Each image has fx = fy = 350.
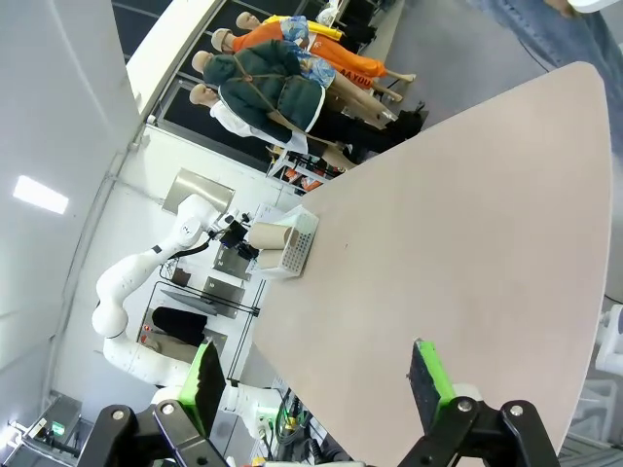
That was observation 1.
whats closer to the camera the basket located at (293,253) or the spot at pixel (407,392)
The spot at pixel (407,392), I think.
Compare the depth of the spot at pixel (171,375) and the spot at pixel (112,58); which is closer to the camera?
The spot at pixel (171,375) is closer to the camera.
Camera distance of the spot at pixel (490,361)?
It's roughly 33.8 centimetres from the lens.
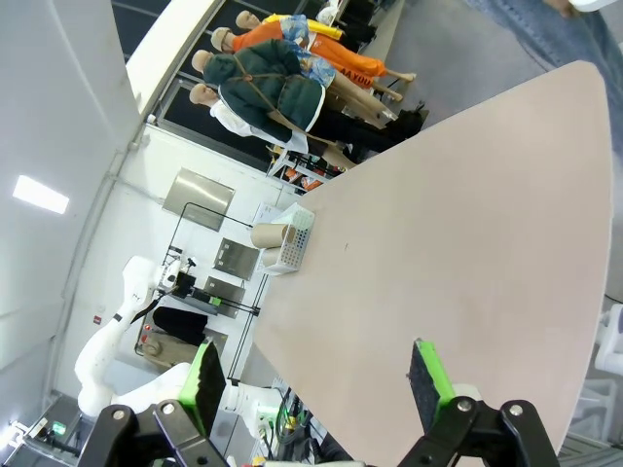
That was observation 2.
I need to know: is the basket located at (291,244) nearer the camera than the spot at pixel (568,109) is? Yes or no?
No.
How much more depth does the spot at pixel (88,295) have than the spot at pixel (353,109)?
Around 104.9 centimetres deeper.
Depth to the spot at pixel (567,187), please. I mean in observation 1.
It's 31.5 centimetres away.
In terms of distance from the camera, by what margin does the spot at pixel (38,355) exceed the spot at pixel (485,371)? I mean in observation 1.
250.2 centimetres behind.
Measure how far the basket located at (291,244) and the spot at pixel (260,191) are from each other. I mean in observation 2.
Roughly 348.1 centimetres.
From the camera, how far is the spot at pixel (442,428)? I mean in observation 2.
The spot at pixel (442,428) sits about 8.1 centimetres away.
